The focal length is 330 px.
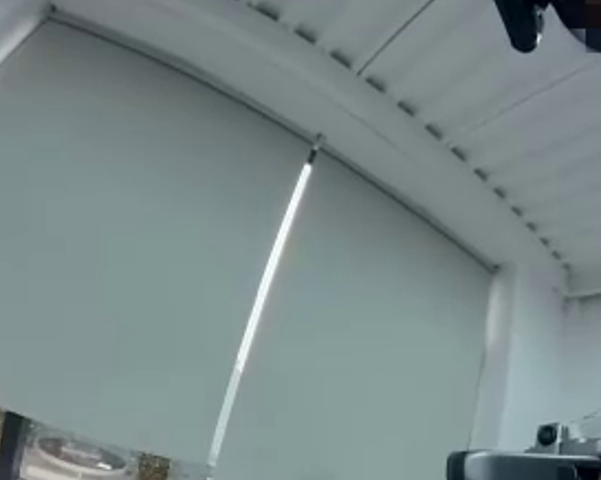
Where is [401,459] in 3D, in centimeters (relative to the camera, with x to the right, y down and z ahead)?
(57.7, 125.4, 156.9)

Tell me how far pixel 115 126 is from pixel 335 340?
151.6 centimetres

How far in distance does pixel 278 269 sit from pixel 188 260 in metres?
0.432

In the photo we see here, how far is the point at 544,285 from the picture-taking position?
2.532 m

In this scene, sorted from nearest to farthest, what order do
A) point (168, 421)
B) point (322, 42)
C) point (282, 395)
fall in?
point (168, 421), point (282, 395), point (322, 42)

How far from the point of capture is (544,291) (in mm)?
2495

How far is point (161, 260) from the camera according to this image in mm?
1440

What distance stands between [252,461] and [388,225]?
5.171 ft

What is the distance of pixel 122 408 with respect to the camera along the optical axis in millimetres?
1150

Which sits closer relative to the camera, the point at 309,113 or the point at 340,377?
the point at 340,377

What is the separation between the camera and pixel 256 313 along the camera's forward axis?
1.534 metres

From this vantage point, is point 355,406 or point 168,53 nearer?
point 355,406

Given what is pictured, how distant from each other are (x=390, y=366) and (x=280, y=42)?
74.36 inches

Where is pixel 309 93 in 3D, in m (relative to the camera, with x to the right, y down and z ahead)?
(0.036, -0.819, 1.885)

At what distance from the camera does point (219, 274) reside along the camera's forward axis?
152.6 cm

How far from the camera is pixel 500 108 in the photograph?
5.740 feet

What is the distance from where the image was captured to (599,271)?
2400 millimetres

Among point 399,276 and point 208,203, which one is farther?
point 399,276

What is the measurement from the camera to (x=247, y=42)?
5.675ft

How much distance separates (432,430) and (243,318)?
54.72 inches

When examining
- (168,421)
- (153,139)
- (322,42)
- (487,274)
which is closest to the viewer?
(168,421)

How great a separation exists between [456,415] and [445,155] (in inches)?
69.84

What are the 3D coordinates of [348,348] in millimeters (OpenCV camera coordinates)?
(252, 571, 1674)
